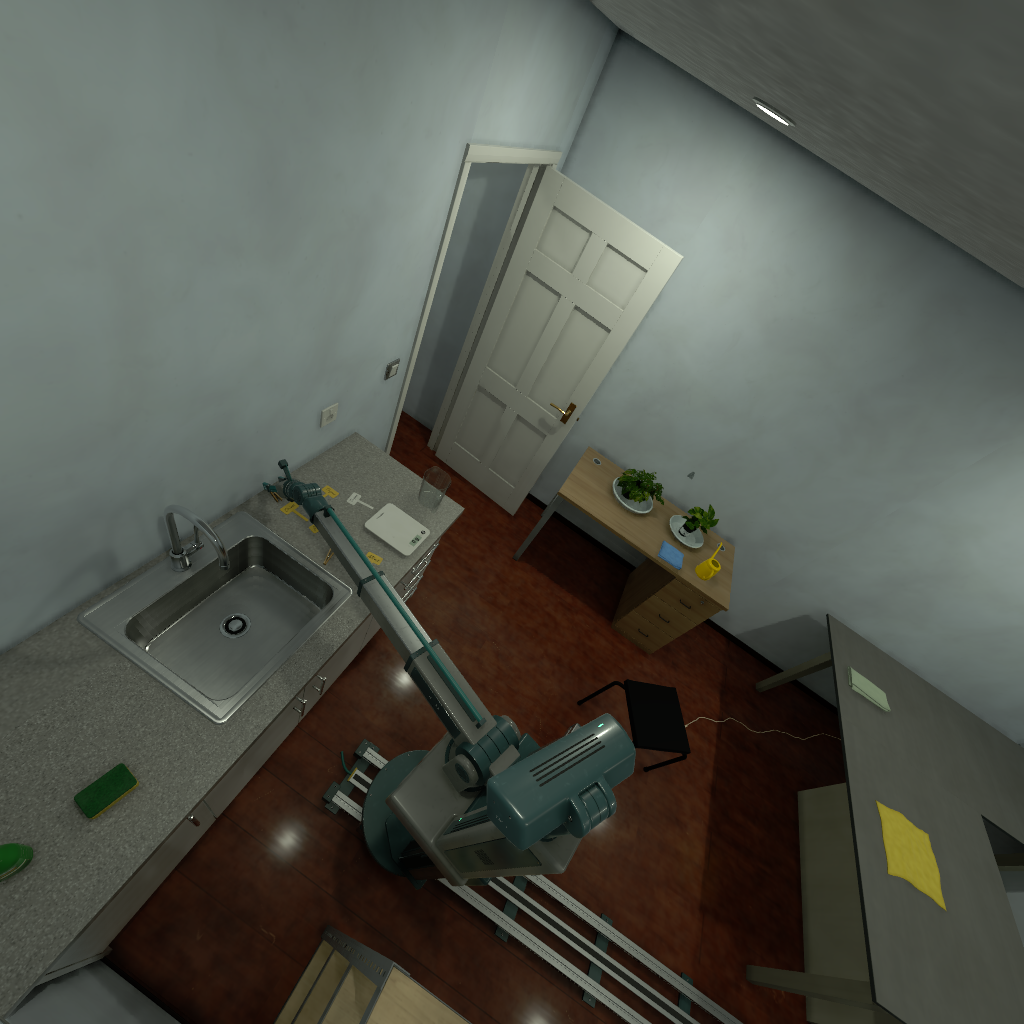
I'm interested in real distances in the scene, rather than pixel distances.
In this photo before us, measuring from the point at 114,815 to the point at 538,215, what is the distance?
106.37 inches

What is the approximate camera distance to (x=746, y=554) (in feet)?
9.94

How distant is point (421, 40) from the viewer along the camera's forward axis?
107.5 centimetres

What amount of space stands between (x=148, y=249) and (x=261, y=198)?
0.27 m

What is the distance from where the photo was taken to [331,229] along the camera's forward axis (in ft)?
3.91

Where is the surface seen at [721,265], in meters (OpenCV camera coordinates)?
(1.042, -1.226, 2.187)

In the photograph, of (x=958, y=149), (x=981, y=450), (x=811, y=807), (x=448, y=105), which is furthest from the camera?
(x=811, y=807)

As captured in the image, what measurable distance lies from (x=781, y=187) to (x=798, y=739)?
342.0cm

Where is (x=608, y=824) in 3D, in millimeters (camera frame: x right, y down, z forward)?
(505, 1635, 2300)

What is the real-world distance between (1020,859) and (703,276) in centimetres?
374.9

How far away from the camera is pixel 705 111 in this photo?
190.8cm

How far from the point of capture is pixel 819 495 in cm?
260.3

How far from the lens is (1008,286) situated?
181.7 cm

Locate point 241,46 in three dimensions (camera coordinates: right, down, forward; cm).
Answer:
(-47.3, -81.5, 77.0)

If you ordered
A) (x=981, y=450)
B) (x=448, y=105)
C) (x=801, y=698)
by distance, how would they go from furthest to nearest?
(x=801, y=698)
(x=981, y=450)
(x=448, y=105)

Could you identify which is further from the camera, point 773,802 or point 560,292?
point 773,802

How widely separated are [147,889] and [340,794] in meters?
0.67

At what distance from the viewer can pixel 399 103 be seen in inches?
44.58

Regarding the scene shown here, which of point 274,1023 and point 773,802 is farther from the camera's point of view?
point 773,802

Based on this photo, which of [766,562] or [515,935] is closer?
[515,935]

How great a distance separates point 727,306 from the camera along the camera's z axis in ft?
7.45

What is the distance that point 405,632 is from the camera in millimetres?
1265

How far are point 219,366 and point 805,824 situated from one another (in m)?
3.79
